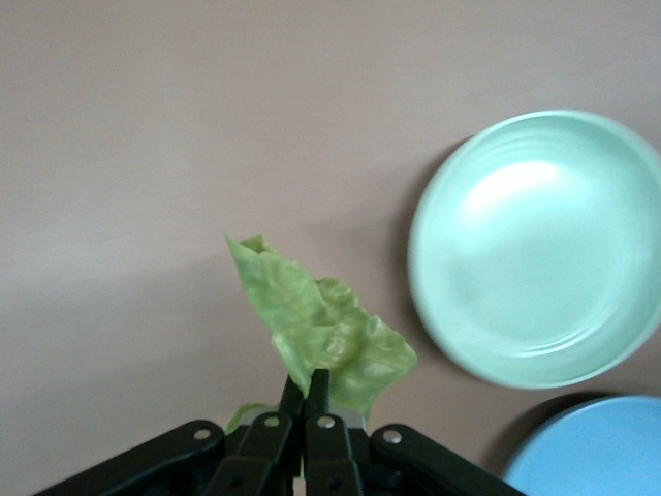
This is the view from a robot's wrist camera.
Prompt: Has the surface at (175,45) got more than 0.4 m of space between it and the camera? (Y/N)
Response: N

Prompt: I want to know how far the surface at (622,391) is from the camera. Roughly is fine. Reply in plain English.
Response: Looking through the camera, the surface at (622,391) is about 0.32 m away.

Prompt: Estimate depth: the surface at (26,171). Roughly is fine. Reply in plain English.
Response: The depth at the surface at (26,171) is 0.27 m.

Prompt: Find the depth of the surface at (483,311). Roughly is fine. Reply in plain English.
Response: By my estimate, the surface at (483,311) is 0.29 m from the camera.

